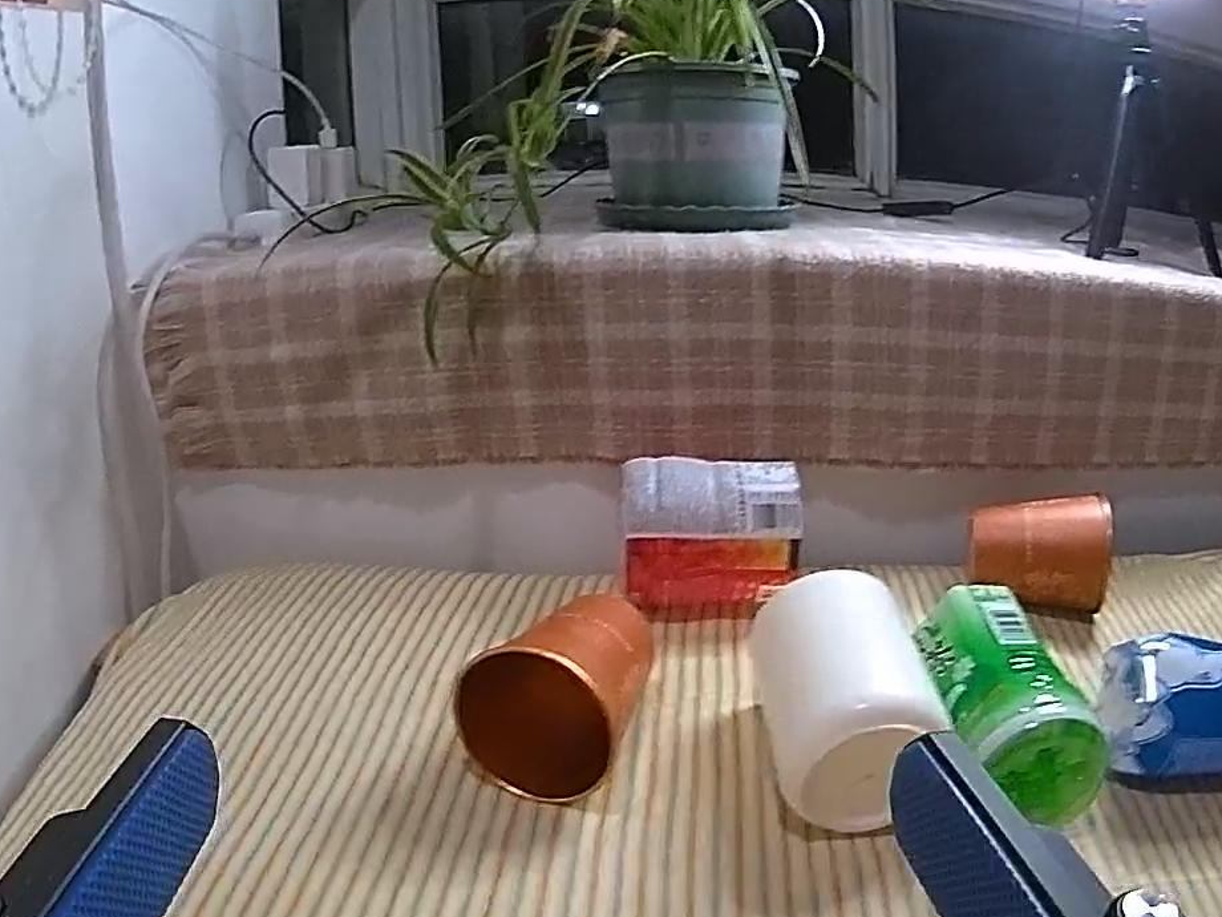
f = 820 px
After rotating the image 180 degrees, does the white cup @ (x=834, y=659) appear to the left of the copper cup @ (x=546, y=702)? yes
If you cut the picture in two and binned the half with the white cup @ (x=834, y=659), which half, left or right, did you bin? right
